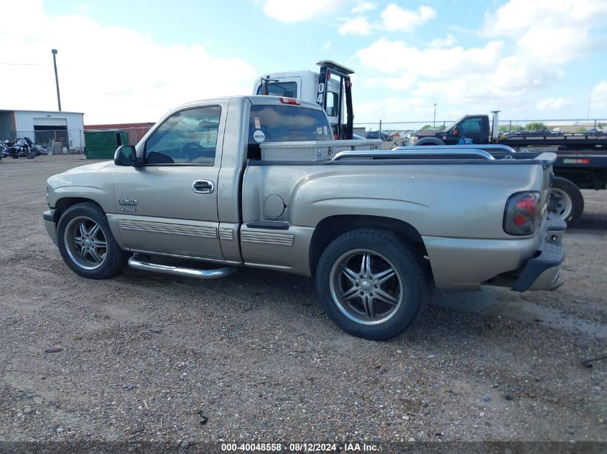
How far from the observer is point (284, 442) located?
2.78 metres

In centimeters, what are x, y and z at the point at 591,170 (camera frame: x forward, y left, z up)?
(808, -456, 90)

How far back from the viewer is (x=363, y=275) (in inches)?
156

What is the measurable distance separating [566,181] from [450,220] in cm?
530

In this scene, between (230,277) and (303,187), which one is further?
(230,277)

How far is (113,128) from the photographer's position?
4412cm

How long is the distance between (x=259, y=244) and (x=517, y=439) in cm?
240

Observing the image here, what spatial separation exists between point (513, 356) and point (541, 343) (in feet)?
1.14

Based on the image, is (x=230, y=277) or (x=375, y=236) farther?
(x=230, y=277)

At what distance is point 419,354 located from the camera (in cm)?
375

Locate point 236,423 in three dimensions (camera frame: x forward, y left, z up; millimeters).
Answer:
(2938, 384, -1132)

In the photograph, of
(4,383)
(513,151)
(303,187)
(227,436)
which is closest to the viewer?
(227,436)

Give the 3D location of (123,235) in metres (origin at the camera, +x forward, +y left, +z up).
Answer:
(5.16, 1.82, -0.09)

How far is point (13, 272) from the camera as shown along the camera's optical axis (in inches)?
233

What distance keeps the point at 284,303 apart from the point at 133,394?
1825 millimetres

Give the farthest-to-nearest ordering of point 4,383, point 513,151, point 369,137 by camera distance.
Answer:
point 369,137 > point 513,151 > point 4,383

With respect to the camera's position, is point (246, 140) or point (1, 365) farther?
point (246, 140)

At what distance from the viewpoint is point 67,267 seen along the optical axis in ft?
19.8

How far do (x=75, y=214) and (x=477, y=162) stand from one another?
4161 millimetres

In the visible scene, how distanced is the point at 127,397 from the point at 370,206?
209cm

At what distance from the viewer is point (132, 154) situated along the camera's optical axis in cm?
493

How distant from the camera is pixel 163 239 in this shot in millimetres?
4895

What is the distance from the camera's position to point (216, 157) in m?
4.57
